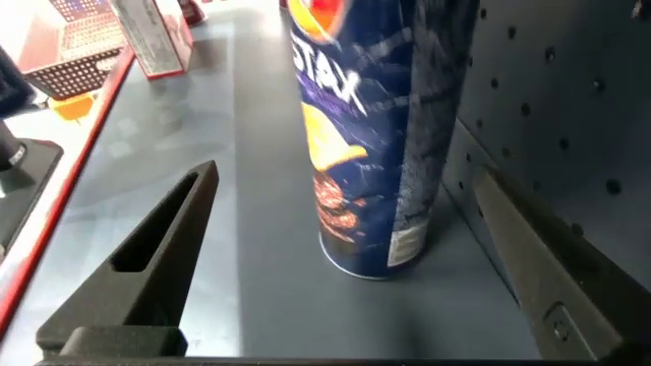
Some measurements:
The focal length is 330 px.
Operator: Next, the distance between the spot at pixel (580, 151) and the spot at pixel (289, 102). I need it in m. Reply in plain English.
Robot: Around 0.276 m, point to point.
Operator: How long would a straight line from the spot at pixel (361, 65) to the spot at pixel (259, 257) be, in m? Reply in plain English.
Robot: They're about 0.163 m apart.
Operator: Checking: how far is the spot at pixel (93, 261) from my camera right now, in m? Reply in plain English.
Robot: It's about 0.237 m away.
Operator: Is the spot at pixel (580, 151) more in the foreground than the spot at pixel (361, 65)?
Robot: no
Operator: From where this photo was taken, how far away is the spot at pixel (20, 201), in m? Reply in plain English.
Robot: I'd say 0.268 m.
